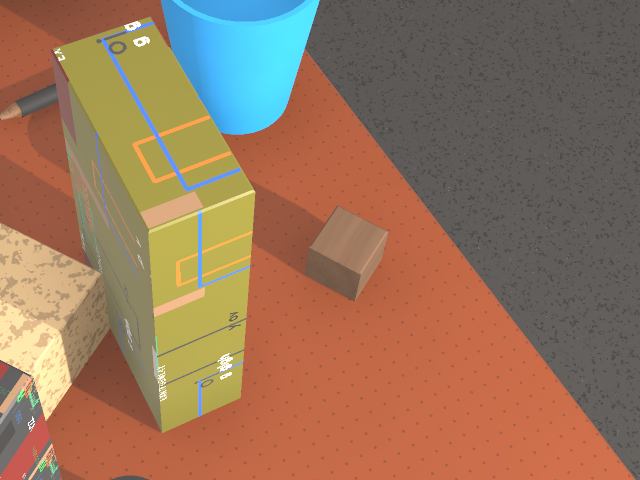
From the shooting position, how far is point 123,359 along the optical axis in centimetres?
59.1

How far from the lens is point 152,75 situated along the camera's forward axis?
0.45 meters

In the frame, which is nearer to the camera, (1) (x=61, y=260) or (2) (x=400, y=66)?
(1) (x=61, y=260)

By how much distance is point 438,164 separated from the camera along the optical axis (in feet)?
4.93

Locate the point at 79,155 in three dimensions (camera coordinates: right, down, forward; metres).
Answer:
(-0.098, -0.034, 0.487)

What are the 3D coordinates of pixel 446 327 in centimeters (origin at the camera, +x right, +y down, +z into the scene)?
(6.5, 4.5, 61.6)

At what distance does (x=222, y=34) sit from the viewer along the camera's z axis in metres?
0.58

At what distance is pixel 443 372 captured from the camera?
60.2 centimetres

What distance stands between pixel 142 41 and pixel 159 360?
13.5cm

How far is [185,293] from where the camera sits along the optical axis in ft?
1.53

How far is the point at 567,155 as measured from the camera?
5.007 ft

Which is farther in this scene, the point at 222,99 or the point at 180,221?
the point at 222,99

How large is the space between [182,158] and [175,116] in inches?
0.75

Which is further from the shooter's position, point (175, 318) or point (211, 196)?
point (175, 318)

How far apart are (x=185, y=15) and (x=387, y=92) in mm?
991

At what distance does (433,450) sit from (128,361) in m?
0.15

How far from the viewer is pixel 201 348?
51.6cm
